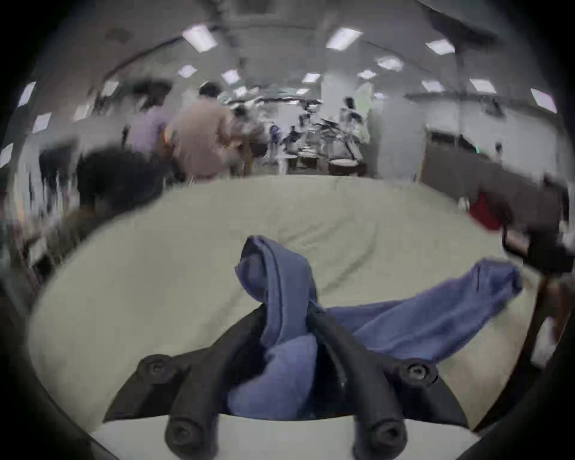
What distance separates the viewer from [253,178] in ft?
3.019

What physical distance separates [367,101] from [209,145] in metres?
3.508

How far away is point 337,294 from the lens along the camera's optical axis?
0.251 m

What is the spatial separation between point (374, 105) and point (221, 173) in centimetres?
327.4

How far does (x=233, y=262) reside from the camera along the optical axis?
316mm

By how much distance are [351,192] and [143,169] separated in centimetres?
101.6

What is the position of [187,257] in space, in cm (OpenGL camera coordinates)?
(-22.1, -5.9, -32.9)

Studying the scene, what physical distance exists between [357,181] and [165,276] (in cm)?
94.3

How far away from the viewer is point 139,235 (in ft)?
1.370

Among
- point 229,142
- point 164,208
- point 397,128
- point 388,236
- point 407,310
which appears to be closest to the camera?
point 407,310

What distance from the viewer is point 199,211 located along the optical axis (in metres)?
0.547

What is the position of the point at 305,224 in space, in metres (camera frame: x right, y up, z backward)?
(0.047, 0.016, -0.446)

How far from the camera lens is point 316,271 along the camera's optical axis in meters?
0.296

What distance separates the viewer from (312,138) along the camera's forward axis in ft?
11.365

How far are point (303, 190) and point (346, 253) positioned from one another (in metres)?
0.426

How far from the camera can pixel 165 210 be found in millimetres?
577

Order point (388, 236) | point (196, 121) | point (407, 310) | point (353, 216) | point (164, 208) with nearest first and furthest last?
point (407, 310) < point (388, 236) < point (353, 216) < point (164, 208) < point (196, 121)

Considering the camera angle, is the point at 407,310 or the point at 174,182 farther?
the point at 174,182

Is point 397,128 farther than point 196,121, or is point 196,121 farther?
point 397,128

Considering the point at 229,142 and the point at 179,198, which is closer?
the point at 179,198

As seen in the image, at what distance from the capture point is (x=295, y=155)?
3465 mm

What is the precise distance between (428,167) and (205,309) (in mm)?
1475

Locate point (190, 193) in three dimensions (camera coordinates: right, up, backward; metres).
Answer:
(-0.481, 0.183, -0.744)
